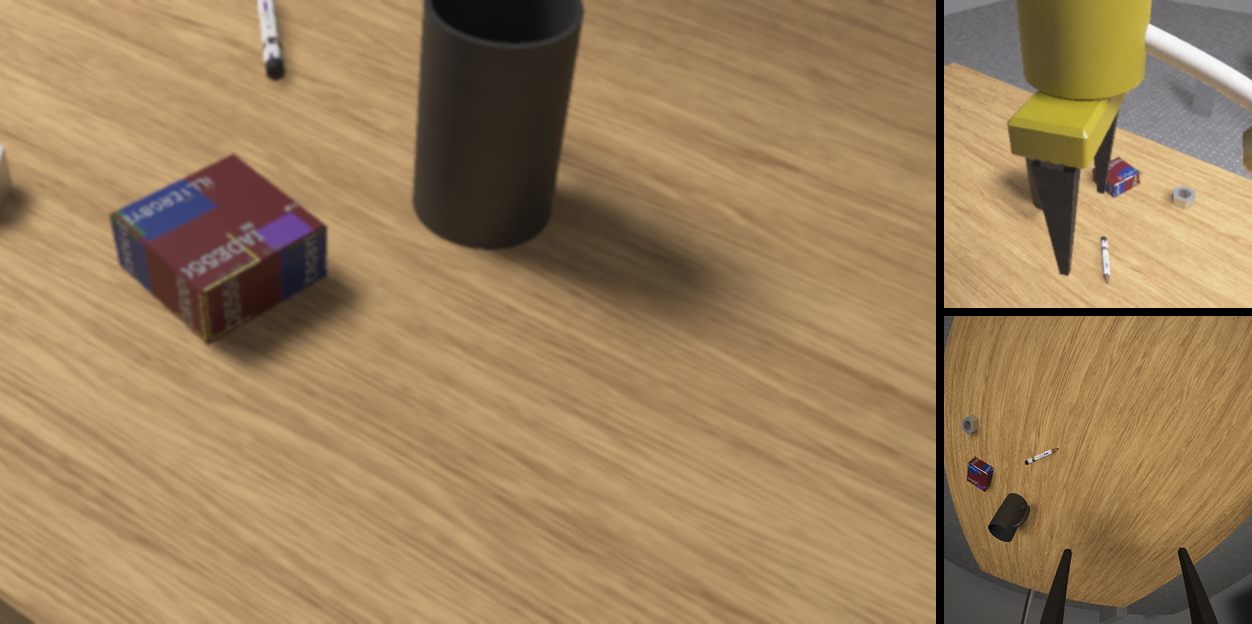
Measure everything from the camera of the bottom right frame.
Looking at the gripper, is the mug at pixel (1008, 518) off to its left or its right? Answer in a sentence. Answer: With the gripper as reference, the mug at pixel (1008, 518) sits to the left.
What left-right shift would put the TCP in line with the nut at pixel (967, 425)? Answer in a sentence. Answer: To be in line with the nut at pixel (967, 425), the fingertips should slide 34.4 centimeters to the left.
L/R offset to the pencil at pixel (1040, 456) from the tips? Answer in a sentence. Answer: Taken left-right from the claw, the pencil at pixel (1040, 456) is located 16.3 centimeters to the left.
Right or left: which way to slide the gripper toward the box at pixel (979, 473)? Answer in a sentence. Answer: Measured against the claw, the box at pixel (979, 473) lies left.
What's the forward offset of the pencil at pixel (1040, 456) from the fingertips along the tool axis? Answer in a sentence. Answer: The along-axis distance from the fingertips to the pencil at pixel (1040, 456) works out to 24.0 centimeters.
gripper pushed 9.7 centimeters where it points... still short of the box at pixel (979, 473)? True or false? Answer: true
